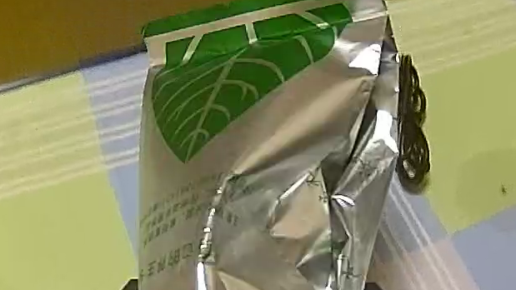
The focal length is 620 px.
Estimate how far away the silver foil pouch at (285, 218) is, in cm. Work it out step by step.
Real span ≈ 5.2 cm
Edge pixels: (139, 217), (379, 219)
Span in the image = √((379 − 139)² + (219 − 217)²) = 240 px
Distance from the camera = focal length × real span ÷ span in the image = 620 × 5.2 ÷ 240 = 13.4 cm
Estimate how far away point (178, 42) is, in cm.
16.0
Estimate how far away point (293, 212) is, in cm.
12.8
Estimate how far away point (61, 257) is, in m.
0.292
